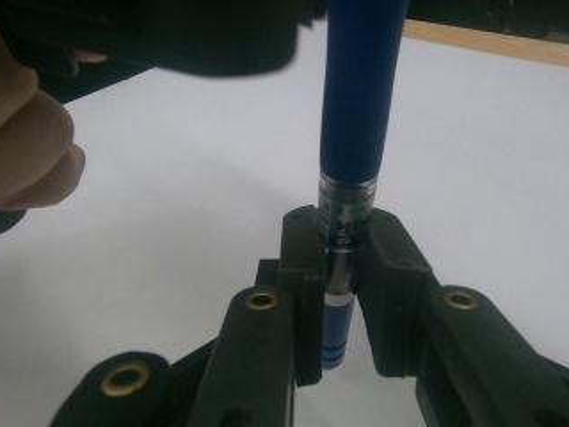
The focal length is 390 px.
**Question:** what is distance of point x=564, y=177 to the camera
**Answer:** about 9.1 inches

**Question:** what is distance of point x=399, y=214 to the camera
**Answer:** about 9.1 inches

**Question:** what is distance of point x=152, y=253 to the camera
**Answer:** about 9.5 inches

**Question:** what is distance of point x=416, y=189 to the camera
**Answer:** about 9.6 inches

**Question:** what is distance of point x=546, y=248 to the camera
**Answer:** about 7.7 inches

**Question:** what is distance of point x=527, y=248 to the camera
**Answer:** about 7.8 inches

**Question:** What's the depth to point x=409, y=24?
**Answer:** about 19.8 inches

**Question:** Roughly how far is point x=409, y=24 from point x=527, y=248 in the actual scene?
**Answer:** about 16.1 inches

